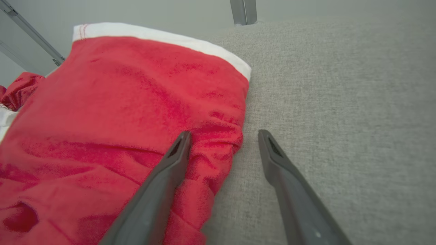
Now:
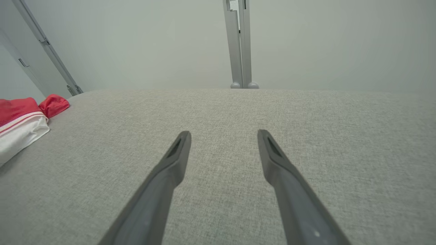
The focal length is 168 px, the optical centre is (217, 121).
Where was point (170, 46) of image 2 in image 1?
out of view
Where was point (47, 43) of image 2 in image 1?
[15, 13]
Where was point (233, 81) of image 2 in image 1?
[235, 22]
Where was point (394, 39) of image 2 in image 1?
out of view
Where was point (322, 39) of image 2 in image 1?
out of view
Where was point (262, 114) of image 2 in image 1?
[291, 48]
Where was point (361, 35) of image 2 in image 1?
out of view
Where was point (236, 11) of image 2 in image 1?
out of view
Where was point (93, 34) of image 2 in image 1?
out of view
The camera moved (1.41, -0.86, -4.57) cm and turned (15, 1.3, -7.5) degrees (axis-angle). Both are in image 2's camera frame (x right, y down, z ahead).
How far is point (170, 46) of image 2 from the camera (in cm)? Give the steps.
In image 1: out of view, so can't triangulate
Depth ≈ 63.1 cm
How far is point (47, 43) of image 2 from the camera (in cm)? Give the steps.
In image 1: (15, 13)
Lens distortion: too large to triangulate
Depth ≈ 84.2 cm
